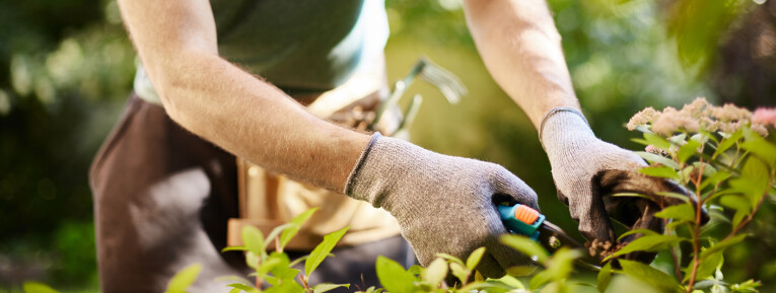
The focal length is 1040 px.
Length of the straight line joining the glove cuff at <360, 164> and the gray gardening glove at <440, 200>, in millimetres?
93 millimetres
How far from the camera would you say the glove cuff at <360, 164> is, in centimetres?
109.3 centimetres
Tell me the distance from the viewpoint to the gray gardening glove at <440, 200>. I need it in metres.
1.071 metres
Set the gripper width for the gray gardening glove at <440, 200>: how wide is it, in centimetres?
11.5 centimetres
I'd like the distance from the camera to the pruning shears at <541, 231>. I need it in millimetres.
1066 millimetres
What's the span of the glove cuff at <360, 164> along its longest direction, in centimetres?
7.4 centimetres
